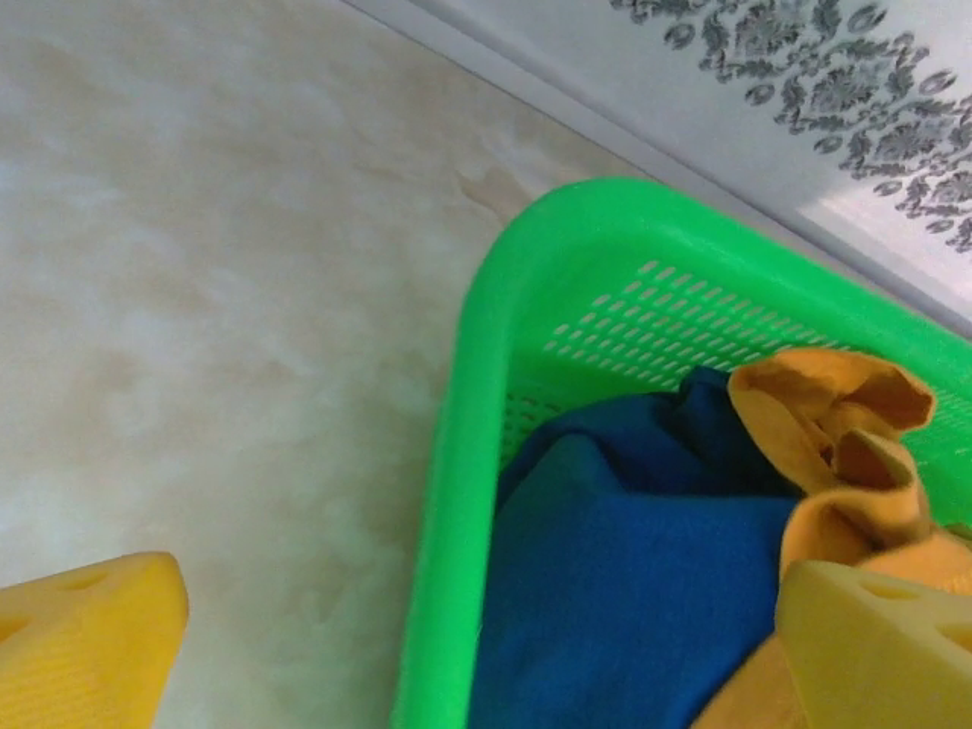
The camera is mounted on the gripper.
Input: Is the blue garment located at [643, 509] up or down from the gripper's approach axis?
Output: down
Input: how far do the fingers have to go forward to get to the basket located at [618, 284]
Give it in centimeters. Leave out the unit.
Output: 12.9
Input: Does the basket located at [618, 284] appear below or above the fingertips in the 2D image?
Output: above
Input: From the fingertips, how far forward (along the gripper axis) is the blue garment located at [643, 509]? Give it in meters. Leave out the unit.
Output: 0.076
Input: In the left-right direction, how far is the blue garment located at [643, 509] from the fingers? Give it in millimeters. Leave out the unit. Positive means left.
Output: -50
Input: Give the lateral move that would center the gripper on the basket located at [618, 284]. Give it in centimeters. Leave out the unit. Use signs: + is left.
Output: -4.8
